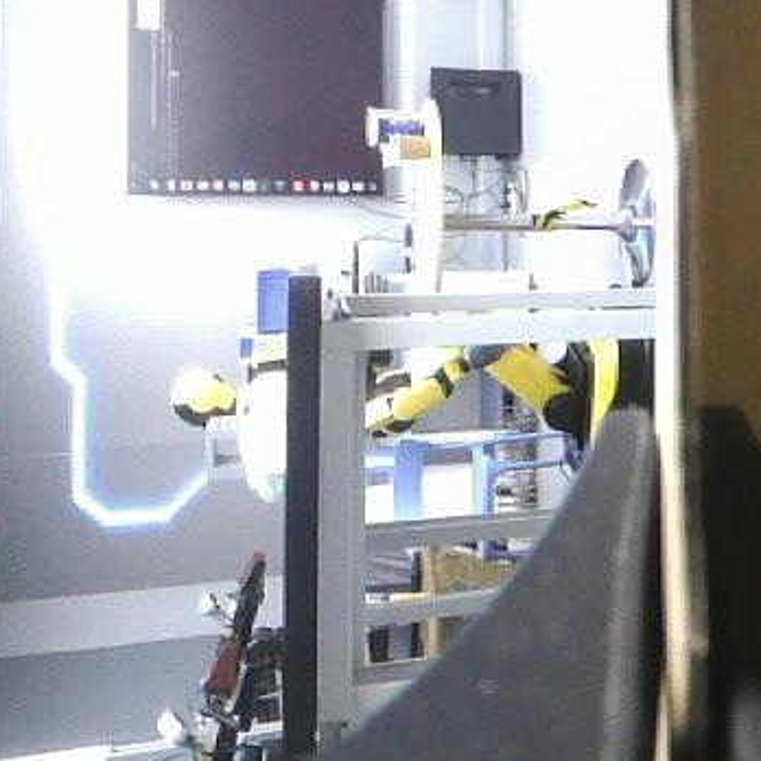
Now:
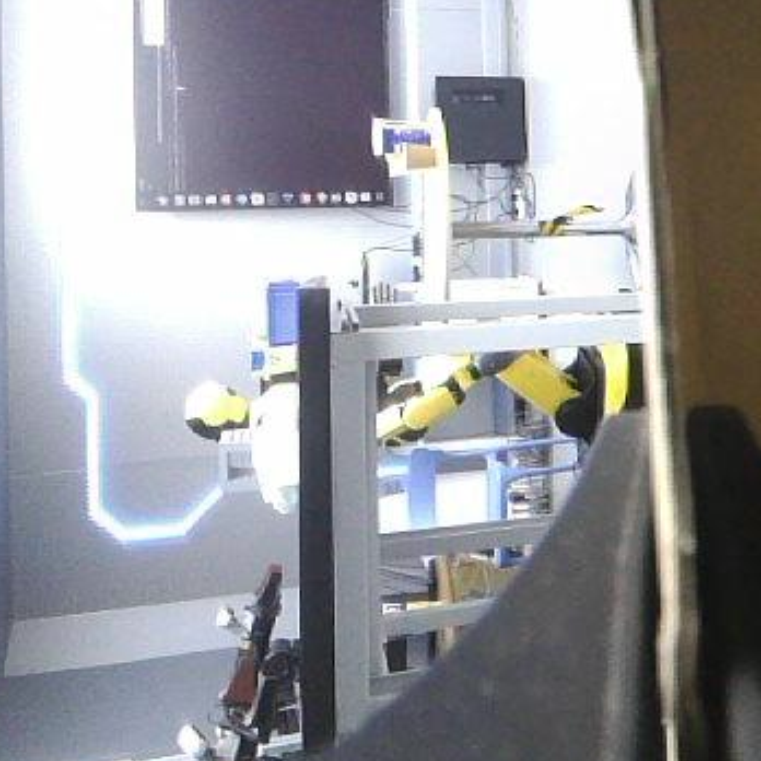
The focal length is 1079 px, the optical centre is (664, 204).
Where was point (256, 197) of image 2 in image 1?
[249, 184]
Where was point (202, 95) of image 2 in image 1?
[196, 81]
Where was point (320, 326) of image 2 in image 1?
[311, 315]
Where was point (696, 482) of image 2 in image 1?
on the gripper
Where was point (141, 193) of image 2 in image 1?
[132, 177]
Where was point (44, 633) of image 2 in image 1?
[25, 615]
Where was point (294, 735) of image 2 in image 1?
[274, 724]
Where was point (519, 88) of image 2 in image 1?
[515, 81]
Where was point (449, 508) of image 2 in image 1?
[435, 500]
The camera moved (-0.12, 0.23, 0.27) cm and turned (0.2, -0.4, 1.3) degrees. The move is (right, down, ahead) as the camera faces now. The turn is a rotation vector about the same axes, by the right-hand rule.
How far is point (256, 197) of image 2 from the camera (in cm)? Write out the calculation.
Same point in image 1: (249, 184)
Lens distortion: small
Corrected for the turn = (249, 184) rotated by (-0.2, 0.4, -1.3) degrees = (257, 197)
Parallax in x = 257 - 256 = 1 px, too small to triangulate
Depth ≈ 567.1 cm
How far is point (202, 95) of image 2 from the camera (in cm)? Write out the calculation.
Same point in image 1: (196, 81)
Lens distortion: small
Corrected for the turn = (196, 81) rotated by (-0.2, 0.4, -1.3) degrees = (202, 96)
Parallax in y = 96 - 95 = 1 px, too small to triangulate
Depth ≈ 557.7 cm
